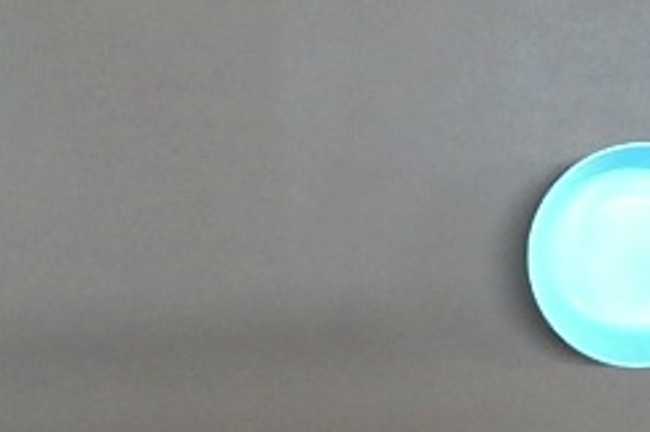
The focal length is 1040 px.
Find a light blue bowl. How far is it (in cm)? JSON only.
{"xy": [640, 253], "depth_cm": 58.8}
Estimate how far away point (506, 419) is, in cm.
61.2
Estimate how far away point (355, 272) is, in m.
0.60
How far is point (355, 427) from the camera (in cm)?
61.5
